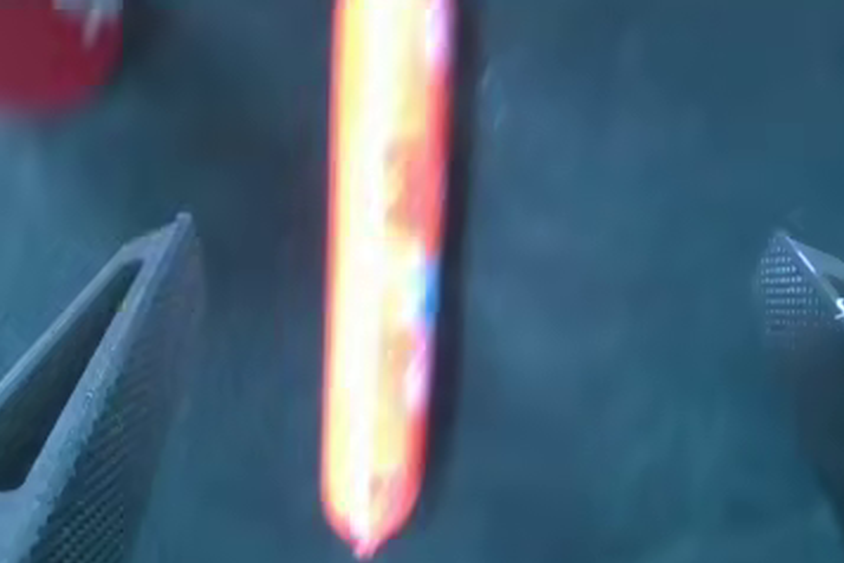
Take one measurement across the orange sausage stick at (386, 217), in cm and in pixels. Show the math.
Real size ≈ 2.8 cm
Edge pixels: (332, 215), (440, 219)
Size in the image = √((440 − 332)² + (219 − 215)²) = 108 px
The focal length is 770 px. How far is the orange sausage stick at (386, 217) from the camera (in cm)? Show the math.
Distance = focal length × real size ÷ size in the image = 770 × 2.8 ÷ 108 = 20.0 cm
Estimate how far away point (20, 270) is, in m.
0.225
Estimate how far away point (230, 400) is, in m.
0.232
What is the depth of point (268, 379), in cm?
23.0
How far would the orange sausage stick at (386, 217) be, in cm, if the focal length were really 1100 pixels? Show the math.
Distance = focal length × real size ÷ size in the image = 1100 × 2.8 ÷ 108 = 28.5 cm
